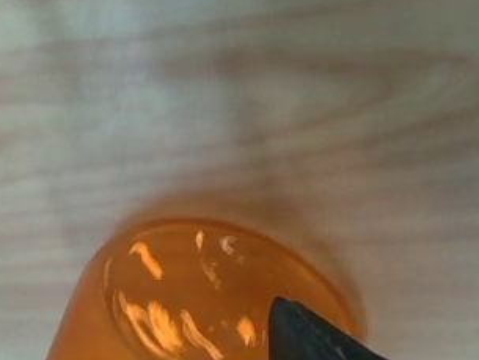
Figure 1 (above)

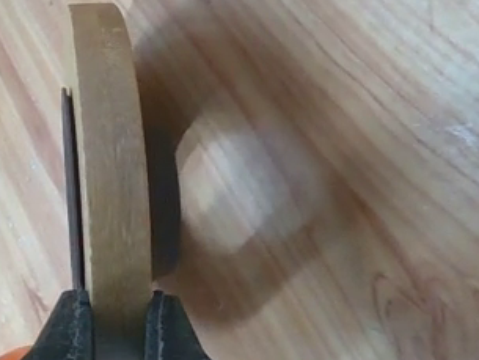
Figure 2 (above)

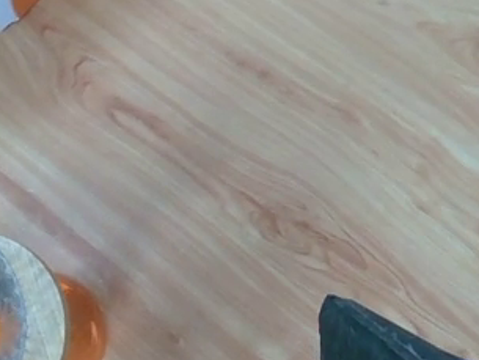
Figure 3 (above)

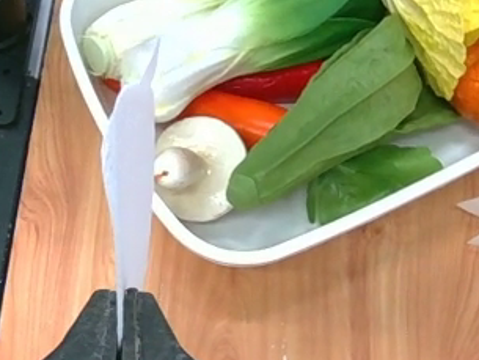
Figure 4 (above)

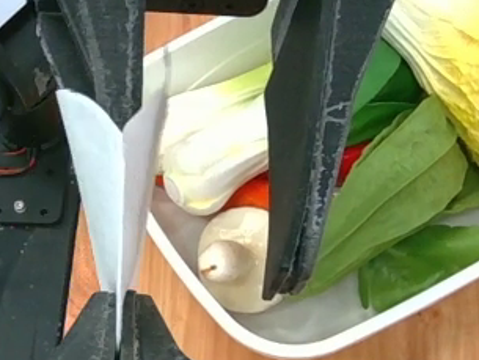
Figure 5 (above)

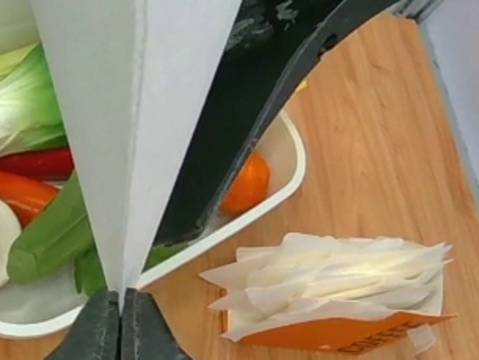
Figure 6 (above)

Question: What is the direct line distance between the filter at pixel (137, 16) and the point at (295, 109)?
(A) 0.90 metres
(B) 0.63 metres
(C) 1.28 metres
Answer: B

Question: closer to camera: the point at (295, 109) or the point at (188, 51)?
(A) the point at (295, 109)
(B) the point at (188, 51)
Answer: B

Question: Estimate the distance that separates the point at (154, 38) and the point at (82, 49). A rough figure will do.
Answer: 0.02 metres

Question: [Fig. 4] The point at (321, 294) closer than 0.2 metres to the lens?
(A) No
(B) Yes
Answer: A

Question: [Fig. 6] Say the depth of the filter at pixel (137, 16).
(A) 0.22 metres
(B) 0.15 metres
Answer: B

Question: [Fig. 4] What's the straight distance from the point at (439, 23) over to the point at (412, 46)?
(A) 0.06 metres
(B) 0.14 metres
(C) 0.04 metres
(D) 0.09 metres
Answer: C

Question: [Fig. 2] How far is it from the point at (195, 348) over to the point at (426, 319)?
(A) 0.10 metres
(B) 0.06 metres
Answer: B

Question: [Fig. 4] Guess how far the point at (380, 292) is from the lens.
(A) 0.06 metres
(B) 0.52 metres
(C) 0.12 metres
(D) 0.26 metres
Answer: B

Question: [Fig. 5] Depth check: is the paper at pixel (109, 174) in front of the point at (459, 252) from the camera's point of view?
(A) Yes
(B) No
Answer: A

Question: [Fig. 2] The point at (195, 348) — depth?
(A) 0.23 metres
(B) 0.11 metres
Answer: B

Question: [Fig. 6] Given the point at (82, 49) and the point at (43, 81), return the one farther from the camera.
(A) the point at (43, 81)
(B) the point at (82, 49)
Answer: A

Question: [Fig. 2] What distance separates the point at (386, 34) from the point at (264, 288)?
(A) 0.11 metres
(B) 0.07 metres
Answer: B

